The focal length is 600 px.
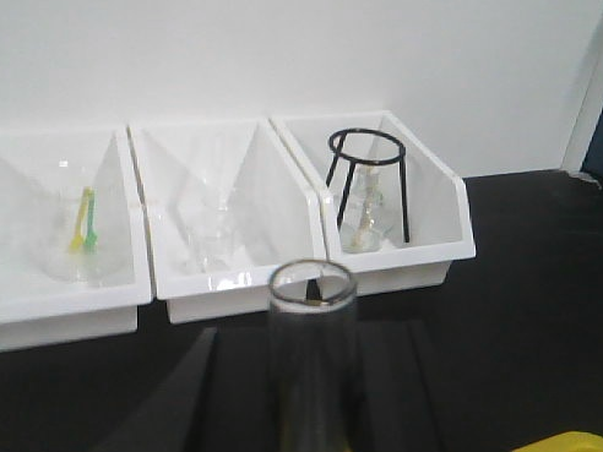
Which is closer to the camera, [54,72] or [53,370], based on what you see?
[53,370]

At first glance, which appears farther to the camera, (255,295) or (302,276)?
(255,295)

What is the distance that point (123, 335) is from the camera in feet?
1.759

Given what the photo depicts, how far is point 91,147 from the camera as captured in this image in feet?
2.055

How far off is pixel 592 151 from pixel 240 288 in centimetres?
60.2

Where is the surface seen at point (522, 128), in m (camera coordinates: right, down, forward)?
(0.306, -0.136, 0.828)

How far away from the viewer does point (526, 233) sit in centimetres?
73.4

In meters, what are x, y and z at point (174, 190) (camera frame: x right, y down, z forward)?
(-0.144, -0.040, 0.683)

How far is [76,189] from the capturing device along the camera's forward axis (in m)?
0.621

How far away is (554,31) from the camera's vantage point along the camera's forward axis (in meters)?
0.755

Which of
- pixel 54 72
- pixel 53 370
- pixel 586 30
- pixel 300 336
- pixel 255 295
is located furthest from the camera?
pixel 586 30

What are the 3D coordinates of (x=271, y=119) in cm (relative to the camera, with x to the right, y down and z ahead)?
(-3.4, -12.2, 68.7)

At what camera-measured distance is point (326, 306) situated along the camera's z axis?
0.316 feet

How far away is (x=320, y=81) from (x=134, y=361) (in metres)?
0.373

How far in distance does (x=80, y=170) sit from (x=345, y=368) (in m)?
0.587

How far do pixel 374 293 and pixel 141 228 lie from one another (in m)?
0.243

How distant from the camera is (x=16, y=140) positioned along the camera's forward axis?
1.995 ft

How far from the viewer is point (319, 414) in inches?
3.79

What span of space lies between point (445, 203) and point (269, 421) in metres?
0.546

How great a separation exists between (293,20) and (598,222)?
464mm

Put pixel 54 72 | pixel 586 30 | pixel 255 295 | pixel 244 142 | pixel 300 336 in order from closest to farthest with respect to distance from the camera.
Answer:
pixel 300 336 < pixel 255 295 < pixel 54 72 < pixel 244 142 < pixel 586 30

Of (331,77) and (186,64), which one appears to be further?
(331,77)

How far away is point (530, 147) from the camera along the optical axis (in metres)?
0.853
